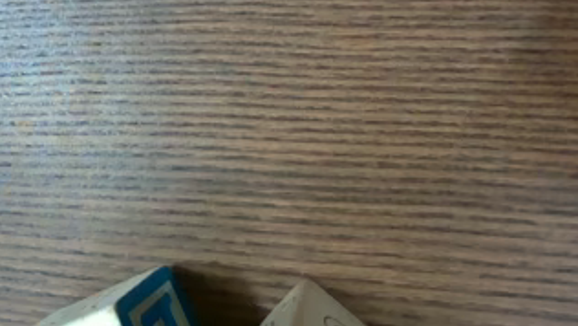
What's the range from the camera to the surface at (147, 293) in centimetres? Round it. 11 centimetres
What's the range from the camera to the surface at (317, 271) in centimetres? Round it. 12 centimetres
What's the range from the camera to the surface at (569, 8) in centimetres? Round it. 11 centimetres
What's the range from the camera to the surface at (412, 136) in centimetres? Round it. 12 centimetres
